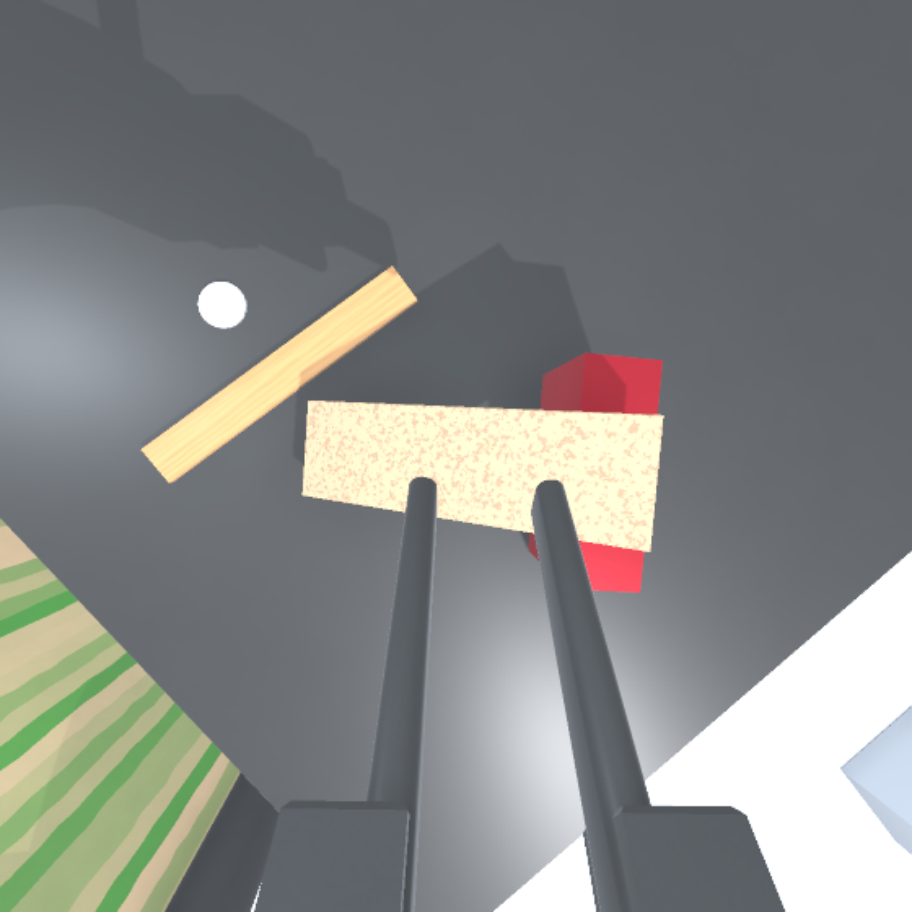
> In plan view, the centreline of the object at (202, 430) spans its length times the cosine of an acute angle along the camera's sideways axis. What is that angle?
37°
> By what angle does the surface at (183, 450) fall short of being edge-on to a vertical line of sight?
90°
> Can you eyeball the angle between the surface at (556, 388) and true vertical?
0°
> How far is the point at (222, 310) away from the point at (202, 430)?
6.8 cm
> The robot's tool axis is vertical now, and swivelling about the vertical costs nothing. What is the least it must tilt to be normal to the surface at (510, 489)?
28°
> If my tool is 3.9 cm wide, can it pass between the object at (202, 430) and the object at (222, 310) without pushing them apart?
no
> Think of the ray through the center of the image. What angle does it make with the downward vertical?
5°
